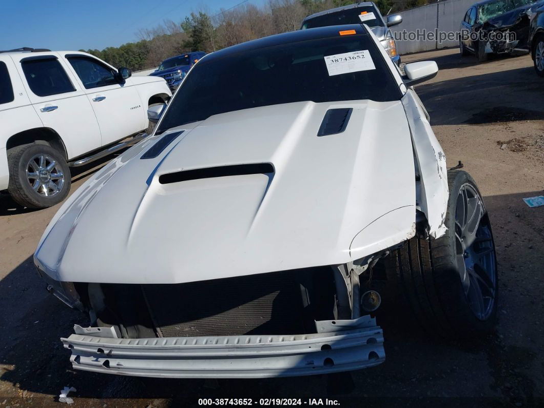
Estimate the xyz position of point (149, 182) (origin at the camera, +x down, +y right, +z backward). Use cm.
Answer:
(-11, -60, -209)

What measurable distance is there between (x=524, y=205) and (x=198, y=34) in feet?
120

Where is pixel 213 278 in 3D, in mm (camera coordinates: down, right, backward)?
(277, -217, -1578)

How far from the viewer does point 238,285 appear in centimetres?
181

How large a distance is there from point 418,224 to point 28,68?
5.73 meters

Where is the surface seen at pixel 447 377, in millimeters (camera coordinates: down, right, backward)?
(842, 850, -2049)

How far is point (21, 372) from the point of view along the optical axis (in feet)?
8.79

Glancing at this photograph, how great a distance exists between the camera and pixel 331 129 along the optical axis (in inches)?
89.4

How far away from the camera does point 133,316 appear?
1990mm

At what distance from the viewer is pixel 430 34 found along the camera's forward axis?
1939 cm

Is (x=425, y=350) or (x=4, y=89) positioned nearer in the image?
(x=425, y=350)

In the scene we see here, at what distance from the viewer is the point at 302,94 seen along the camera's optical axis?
2881 millimetres

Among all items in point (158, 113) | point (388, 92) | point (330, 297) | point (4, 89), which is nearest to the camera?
point (330, 297)

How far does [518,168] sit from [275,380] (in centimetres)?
338

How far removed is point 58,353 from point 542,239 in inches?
134

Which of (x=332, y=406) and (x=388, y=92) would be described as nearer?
(x=332, y=406)

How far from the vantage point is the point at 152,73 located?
18.0 m

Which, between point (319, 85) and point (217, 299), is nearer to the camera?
point (217, 299)

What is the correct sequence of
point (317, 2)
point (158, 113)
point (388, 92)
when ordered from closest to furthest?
point (388, 92), point (158, 113), point (317, 2)

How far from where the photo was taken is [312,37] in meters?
3.30

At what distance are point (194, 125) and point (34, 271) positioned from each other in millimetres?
2351

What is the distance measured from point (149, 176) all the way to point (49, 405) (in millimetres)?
1429

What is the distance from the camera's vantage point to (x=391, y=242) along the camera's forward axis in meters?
1.59
